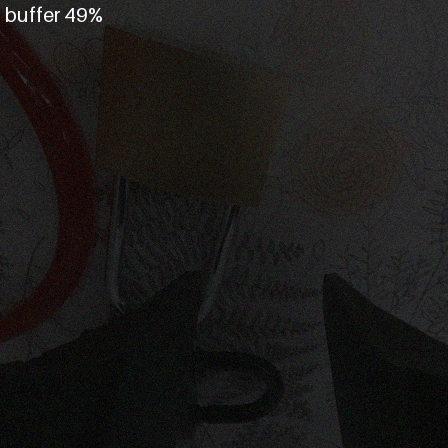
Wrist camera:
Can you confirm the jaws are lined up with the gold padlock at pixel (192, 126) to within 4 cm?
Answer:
No
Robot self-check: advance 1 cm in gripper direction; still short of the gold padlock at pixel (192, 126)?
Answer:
Yes
